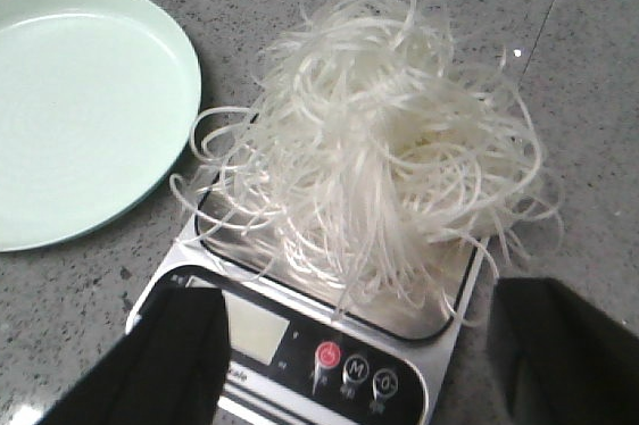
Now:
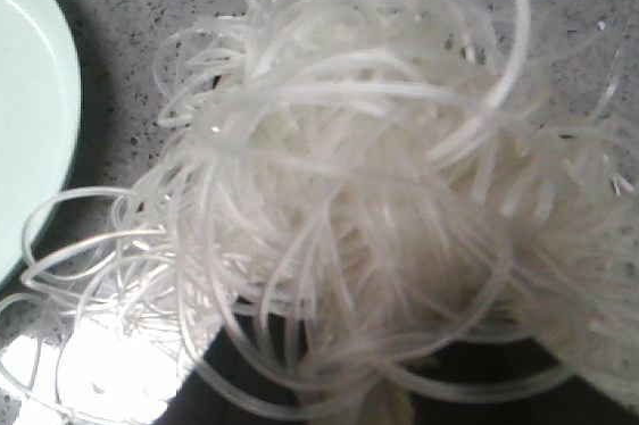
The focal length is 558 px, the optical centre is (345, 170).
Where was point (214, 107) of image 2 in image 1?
[297, 58]
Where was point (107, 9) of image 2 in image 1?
[208, 42]
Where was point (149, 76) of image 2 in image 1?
[236, 79]
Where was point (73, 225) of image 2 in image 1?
[191, 161]
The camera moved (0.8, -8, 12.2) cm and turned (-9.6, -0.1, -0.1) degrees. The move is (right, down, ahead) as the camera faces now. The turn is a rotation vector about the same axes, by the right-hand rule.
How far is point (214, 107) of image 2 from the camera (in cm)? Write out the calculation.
Match in image 1: (297, 58)
Lens distortion: small
With the camera's turn undone = (297, 58) rotated by (9.6, 0.1, 0.1) degrees = (296, -44)
Parallax in y = -44 - 107 = -151 px
Pixels from centre = -44 - 170 = -214 px
Depth = (focal length * move down - pixels from centre * move ahead) / parallax = (558 * (-8) - (-214) * 12.2) / (-151) = (-4464 - (-2610.8)) / (-151) = -1853.2 / (-151) = 12.3 cm
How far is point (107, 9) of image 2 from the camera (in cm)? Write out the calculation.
Match in image 1: (208, 42)
Lens distortion: small
With the camera's turn undone = (208, 42) rotated by (9.6, 0.1, 0.1) degrees = (202, -62)
Parallax in x = 202 - 107 = 95 px
Pixels from centre = 202 - 345 = -143 px
Depth = (focal length * move right - pixels from centre * move ahead) / parallax = (558 * 0.8 - (-143) * 12.2) / 95 = (446.4 - (-1744.6)) / 95 = 2191 / 95 = 23.1 cm
